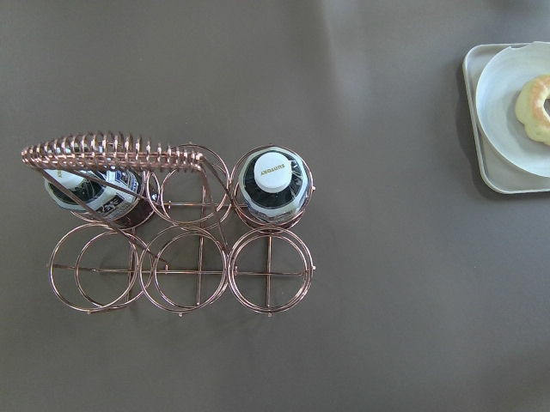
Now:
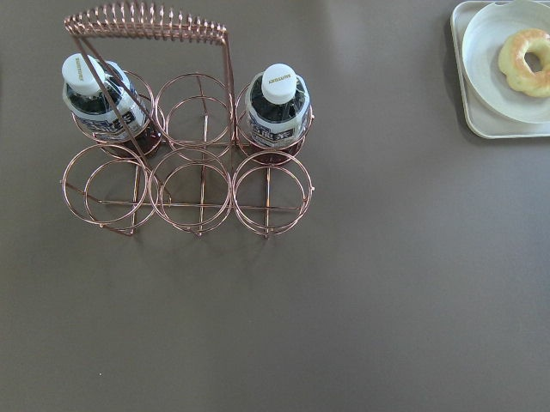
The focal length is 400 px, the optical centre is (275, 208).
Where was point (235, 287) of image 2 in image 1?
[235, 360]
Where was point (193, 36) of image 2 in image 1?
[164, 166]
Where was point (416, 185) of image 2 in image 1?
[428, 246]
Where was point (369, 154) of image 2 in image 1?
[377, 213]
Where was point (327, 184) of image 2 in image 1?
[333, 246]
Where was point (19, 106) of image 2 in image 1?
[12, 169]
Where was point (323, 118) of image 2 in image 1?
[327, 175]
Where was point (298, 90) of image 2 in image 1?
[295, 174]
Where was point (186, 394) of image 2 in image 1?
out of view
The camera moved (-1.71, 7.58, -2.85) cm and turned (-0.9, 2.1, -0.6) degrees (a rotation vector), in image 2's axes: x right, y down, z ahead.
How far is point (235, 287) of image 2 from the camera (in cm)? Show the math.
In image 1: (235, 360)
Lens distortion: small
Without the rotation = (235, 360) rotated by (0.9, -2.1, 0.6) degrees = (219, 353)
Parallax in y = 353 - 287 = 66 px
Pixels from centre = 353 - 208 = 145 px
Depth = (focal length · move down - pixels from centre · move ahead) / parallax = (400 · 7.58 - 145 · (-2.85)) / 66 = (3032 - (-413.25)) / 66 = 3445.25 / 66 = 52.2 cm
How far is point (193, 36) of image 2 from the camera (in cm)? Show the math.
In image 1: (164, 166)
Lens distortion: small
Without the rotation = (164, 166) rotated by (0.9, -2.1, 0.6) degrees = (148, 158)
Parallax in y = 158 - 36 = 122 px
Pixels from centre = 158 - 208 = -50 px
Depth = (focal length · move down - pixels from centre · move ahead) / parallax = (400 · 7.58 - (-50) · (-2.85)) / 122 = (3032 - 142.5) / 122 = 2889.5 / 122 = 23.7 cm
